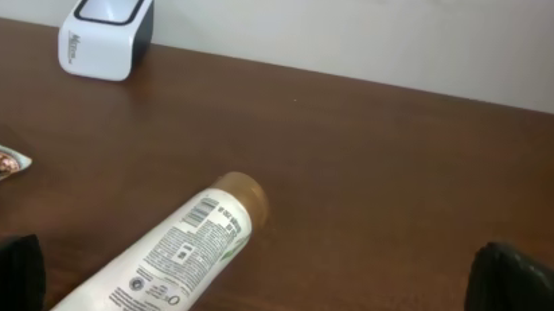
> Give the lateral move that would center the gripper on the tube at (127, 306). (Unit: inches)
left by 2.6 inches
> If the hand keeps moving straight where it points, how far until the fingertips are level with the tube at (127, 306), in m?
0.095 meters
